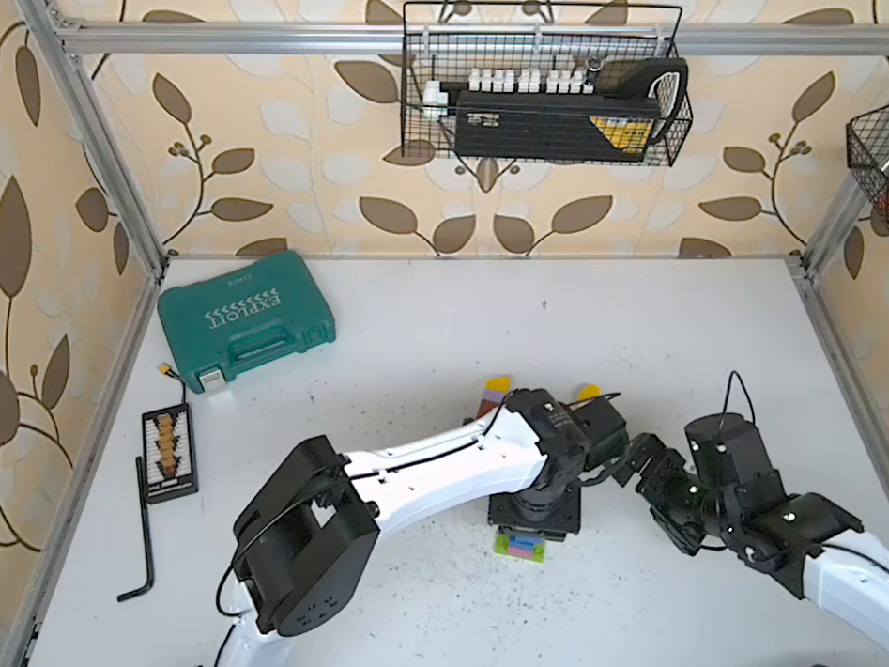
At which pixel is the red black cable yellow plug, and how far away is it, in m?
(184, 400), 1.034 m
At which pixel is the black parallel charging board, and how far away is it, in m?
(174, 454), 0.971 m
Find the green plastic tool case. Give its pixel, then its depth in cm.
(226, 328), 107.3 cm
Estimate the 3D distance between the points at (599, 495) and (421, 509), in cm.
47.9
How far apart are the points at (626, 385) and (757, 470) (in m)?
0.42
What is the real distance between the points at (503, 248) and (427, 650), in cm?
68.9
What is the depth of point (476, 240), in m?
1.24
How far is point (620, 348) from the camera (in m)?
1.10
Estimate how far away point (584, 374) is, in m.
1.08
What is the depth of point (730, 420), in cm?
67.1
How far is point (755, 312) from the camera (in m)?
1.16
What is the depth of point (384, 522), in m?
0.50
